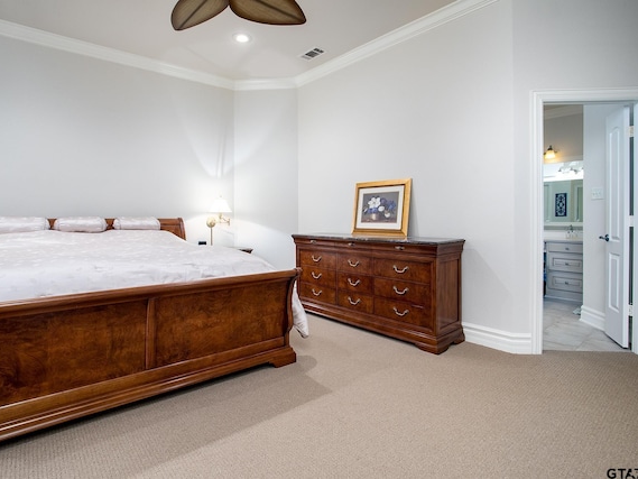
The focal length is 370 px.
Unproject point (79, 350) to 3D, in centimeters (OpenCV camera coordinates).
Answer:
(-124, 57, 187)

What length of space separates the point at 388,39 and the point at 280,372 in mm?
3364

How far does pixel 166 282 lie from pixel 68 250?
1.02 m

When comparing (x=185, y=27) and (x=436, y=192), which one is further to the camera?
(x=436, y=192)

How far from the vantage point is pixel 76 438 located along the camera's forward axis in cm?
178

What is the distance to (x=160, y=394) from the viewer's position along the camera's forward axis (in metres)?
2.18

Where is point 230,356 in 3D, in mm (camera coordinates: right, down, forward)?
(-589, 773, 2430)

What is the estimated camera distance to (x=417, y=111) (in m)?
3.65

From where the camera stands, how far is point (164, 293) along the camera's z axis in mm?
2095

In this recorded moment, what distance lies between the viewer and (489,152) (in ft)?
10.3

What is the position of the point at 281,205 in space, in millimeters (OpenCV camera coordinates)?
(-502, -451, 4952)

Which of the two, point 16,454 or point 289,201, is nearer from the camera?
point 16,454

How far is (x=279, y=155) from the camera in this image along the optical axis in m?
4.94

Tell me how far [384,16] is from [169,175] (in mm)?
2938

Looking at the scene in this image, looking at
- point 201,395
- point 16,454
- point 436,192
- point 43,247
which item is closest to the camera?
point 16,454

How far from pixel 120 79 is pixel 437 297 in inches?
160

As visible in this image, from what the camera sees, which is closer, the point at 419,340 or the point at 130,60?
the point at 419,340

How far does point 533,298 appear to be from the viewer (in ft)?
9.85

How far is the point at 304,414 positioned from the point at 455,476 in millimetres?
802

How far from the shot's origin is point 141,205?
14.0 feet

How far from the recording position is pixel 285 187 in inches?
195

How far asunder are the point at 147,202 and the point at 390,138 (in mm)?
2876

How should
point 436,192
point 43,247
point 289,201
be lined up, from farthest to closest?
point 289,201
point 436,192
point 43,247
